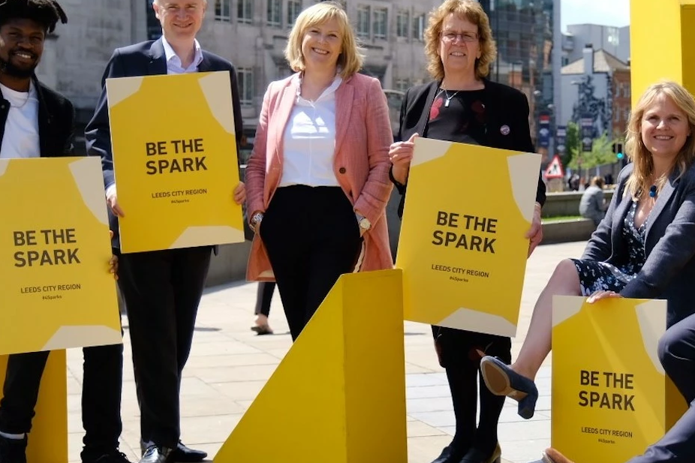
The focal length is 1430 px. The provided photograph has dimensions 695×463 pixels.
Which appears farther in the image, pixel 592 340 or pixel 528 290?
pixel 528 290

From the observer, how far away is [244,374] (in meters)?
9.98

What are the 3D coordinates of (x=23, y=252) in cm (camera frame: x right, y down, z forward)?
(-133, 8, 598)

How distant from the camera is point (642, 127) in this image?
620cm

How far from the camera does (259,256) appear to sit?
6.60 meters

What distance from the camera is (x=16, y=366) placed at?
20.1 ft

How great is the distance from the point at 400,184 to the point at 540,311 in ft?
3.15

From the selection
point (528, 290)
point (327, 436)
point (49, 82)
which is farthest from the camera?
point (49, 82)

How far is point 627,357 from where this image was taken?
5.99 metres

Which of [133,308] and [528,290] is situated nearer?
[133,308]

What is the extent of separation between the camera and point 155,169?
6.34m

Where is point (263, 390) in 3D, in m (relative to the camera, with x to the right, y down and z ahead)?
(-0.34, 0.64, 5.87)

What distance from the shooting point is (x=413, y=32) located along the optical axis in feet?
240

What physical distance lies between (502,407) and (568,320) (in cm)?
117

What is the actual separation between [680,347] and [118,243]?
249cm

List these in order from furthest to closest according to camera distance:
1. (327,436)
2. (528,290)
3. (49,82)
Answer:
1. (49,82)
2. (528,290)
3. (327,436)

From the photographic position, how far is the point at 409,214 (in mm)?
6339

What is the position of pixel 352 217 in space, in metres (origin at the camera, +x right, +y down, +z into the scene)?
(0.02, -0.06, 6.42)

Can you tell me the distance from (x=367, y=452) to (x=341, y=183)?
47.7 inches

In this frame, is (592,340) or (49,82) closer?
(592,340)

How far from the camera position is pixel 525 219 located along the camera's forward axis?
633cm

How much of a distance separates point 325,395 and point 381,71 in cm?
6454

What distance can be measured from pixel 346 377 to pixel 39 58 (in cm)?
196
